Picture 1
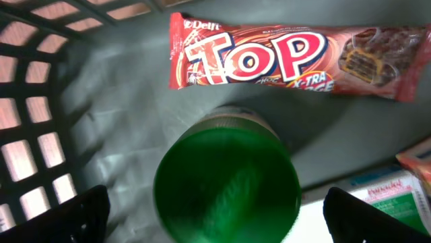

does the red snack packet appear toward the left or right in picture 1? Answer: Right
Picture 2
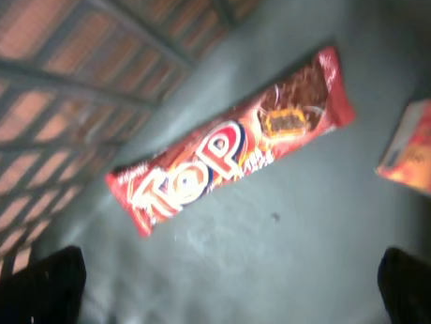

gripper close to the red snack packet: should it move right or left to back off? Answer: Left
